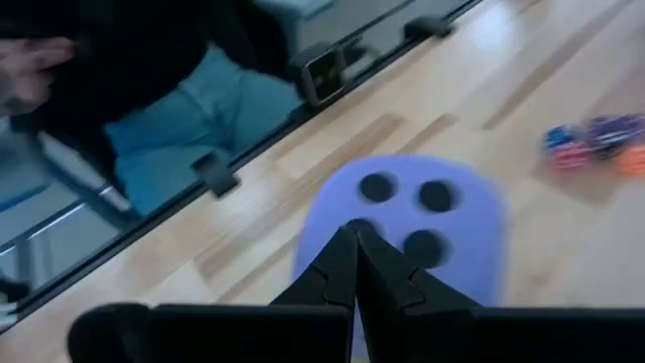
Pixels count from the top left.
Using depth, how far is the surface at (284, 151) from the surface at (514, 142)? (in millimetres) 189 millimetres
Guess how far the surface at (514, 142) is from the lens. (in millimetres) 250 millimetres
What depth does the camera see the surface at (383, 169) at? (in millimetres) 145 millimetres
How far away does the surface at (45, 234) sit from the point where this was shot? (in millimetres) 1590 millimetres
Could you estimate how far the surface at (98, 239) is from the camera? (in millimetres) 1471 millimetres
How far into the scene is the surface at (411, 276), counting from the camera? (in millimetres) 69 millimetres
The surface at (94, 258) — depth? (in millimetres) 261 millimetres
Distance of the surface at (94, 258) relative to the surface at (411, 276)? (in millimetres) 282 millimetres
